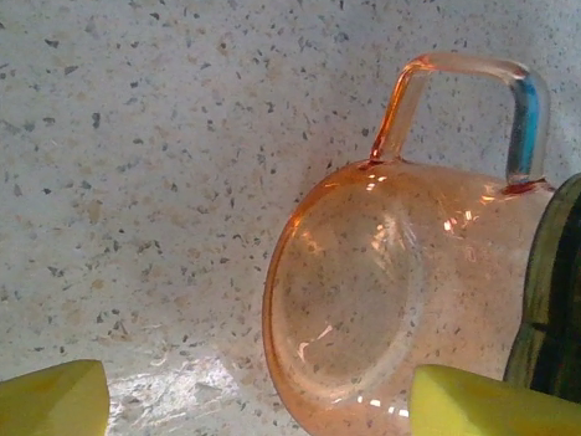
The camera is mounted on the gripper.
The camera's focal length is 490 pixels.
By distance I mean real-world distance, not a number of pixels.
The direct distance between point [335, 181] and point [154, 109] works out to 65 millimeters.
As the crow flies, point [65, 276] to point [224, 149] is 60 millimeters.
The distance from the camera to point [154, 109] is 136 millimeters.
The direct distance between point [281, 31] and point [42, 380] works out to 131 millimeters.
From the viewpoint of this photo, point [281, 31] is 164 millimeters away.
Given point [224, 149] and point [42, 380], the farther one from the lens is point [224, 149].
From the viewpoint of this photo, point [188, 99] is 143 millimeters away.
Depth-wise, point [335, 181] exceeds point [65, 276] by 44 millimeters.
